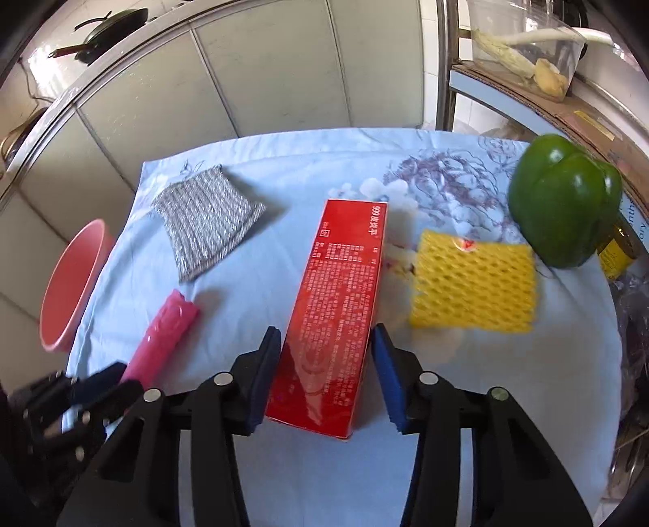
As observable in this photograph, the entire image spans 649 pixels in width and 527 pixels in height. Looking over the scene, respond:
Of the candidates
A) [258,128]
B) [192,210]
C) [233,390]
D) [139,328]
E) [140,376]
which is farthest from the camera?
[258,128]

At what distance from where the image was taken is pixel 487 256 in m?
0.127

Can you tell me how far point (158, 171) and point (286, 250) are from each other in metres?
0.259

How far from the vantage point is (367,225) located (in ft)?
0.474

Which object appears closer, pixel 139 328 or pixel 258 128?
pixel 139 328

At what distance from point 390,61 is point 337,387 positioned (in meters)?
1.008

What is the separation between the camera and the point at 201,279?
17.7cm

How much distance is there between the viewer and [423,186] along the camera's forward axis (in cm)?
18.2

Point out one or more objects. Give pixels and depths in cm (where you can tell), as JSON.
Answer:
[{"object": "yellow foam net", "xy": [473, 282]}, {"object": "red carton", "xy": [333, 316], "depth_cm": 12.0}, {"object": "green bell pepper", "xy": [564, 203]}]

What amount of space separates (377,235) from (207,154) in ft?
0.780

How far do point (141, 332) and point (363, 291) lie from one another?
184mm

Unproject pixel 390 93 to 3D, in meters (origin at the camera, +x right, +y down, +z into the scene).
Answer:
(0.256, -0.677, 0.779)

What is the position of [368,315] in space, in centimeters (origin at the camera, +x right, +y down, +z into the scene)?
(2.1, 2.4, 11.7)

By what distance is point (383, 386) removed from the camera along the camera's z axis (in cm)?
9.2

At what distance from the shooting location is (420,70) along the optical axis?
72.1 centimetres

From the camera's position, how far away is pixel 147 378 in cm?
12.4

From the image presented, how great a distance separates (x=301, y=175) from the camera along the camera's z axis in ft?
0.684

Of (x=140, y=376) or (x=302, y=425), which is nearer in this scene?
(x=302, y=425)
